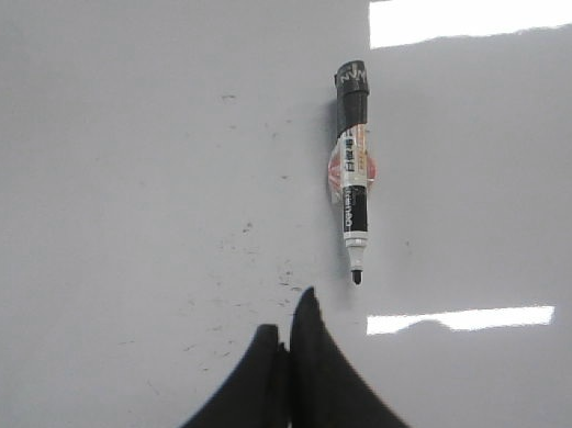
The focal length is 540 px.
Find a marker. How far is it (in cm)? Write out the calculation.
Position in the image: (350, 79)
Opposite edges: (351, 62), (358, 283)
Span in pixels = sqrt((358 - 351)^2 + (283 - 62)^2) = 221 px
True span: about 13.9 cm
Depth = focal length * true span / span in pixels = 540 * 13.9 / 221 = 34.0 cm
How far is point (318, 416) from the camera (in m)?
0.083
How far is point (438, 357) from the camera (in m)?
0.326
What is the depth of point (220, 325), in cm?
34.1
